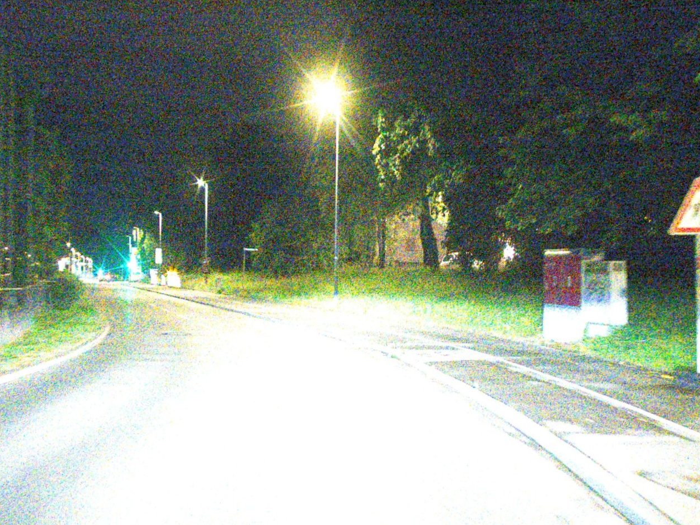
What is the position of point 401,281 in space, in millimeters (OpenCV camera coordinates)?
(2058, 738, 36229)

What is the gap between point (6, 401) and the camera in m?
9.59

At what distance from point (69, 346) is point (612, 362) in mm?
9165

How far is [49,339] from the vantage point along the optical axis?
15.9m

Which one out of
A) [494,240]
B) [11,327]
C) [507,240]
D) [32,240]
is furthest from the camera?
[494,240]

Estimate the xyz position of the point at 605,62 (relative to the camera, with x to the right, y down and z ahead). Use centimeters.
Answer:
(475, -356, 1691)

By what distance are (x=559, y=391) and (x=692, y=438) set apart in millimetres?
3280

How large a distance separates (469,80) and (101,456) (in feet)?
72.8

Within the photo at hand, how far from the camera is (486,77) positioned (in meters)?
27.1

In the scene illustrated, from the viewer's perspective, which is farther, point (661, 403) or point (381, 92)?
point (381, 92)

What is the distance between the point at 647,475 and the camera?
6.59 metres

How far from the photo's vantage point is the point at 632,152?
708 inches

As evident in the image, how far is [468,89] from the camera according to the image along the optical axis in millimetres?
28067

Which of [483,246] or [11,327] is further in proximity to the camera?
[483,246]

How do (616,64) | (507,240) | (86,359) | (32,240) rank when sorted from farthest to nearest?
1. (507,240)
2. (32,240)
3. (616,64)
4. (86,359)

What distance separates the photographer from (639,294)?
20.7m

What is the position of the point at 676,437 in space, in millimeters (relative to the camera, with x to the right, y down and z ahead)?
(2944, 1504, 8113)

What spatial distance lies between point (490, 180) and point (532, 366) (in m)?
16.1

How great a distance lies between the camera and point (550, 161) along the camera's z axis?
18310 millimetres

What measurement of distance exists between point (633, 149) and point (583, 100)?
1.95m

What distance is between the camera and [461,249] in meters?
37.9

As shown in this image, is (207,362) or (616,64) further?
(616,64)

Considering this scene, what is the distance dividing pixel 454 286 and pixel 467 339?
10.3 metres
